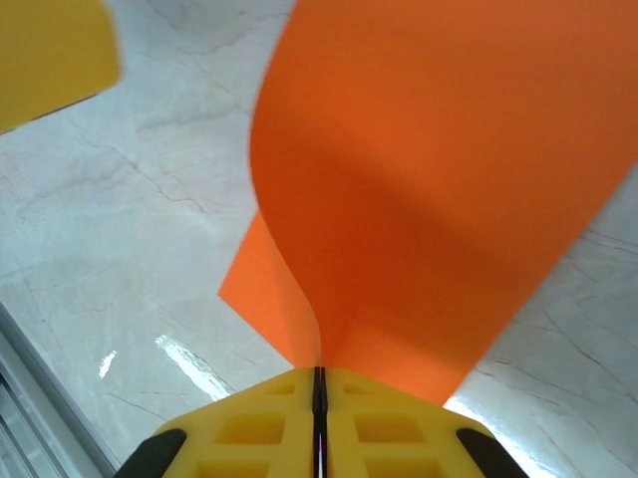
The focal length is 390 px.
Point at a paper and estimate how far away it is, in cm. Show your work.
Pixel: (449, 199)
Endpoints: (250, 147), (595, 213)
Apparent size = √((595 - 250)² + (213 - 147)²) = 351 px
Actual size ≈ 11.6 cm
Depth = focal length · actual size / apparent size = 390 · 11.6 / 351 = 12.9 cm
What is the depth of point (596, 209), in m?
0.101
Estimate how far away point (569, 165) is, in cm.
10.3
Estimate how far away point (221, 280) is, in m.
0.169
